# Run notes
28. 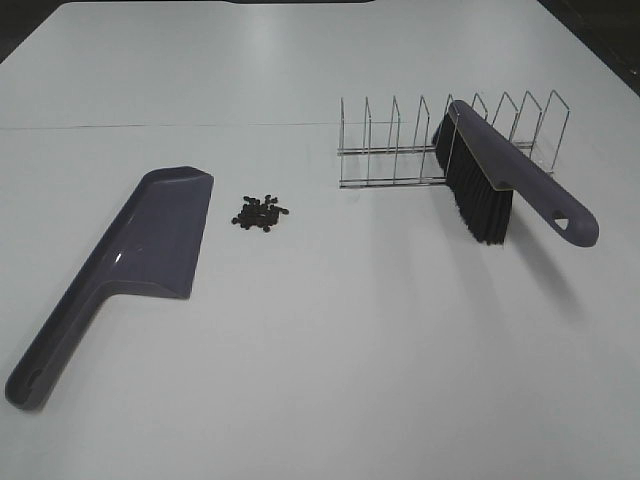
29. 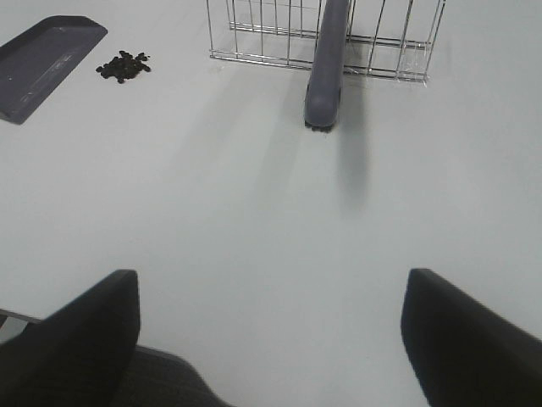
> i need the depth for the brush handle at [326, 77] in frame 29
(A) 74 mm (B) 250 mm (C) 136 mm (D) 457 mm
(D)
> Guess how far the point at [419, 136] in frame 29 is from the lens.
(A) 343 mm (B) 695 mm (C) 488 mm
(C)
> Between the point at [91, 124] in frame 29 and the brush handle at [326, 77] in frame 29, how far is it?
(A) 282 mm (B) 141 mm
(A)
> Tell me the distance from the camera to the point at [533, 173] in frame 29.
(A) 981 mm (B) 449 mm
(B)
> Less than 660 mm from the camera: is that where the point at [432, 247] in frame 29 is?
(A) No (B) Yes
(B)
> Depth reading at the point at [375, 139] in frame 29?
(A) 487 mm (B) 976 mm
(A)
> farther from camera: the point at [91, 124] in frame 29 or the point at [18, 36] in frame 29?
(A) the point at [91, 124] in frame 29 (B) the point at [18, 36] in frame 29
(B)
